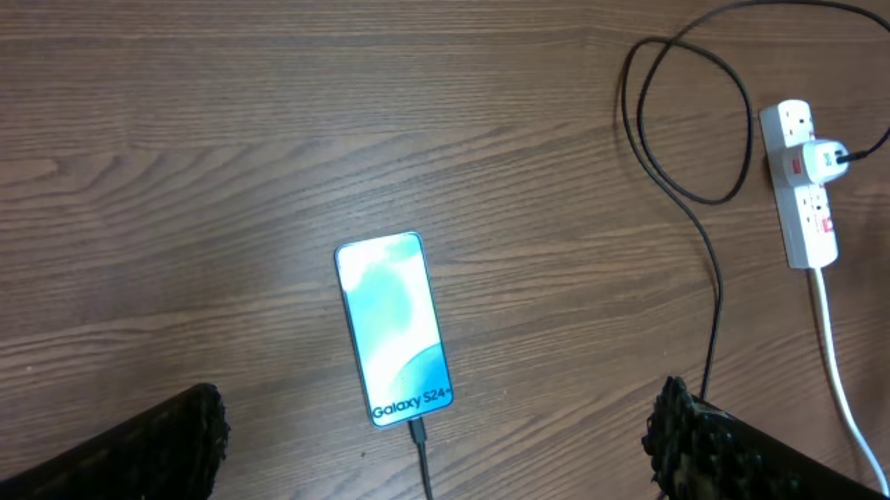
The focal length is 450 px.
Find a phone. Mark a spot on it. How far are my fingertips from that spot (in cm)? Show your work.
Where the fingertips would meet: pixel (441, 410), depth ≈ 9.5 cm
Phone: pixel (381, 263), depth ≈ 38.9 cm
Ahead = object depth - fingertip depth = 38.9 - 9.5 = 29.4 cm
Right of the fingertips ≈ -5.4 cm
Down from the fingertips ≈ -2.3 cm
Distance = sqrt(ahead^2 + right^2 + down^2) = sqrt(29.4^2 + (-5.4)^2 + (-2.3)^2) = 30.0 cm
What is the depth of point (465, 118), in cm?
43.2
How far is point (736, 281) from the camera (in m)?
0.535
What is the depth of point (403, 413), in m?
0.388
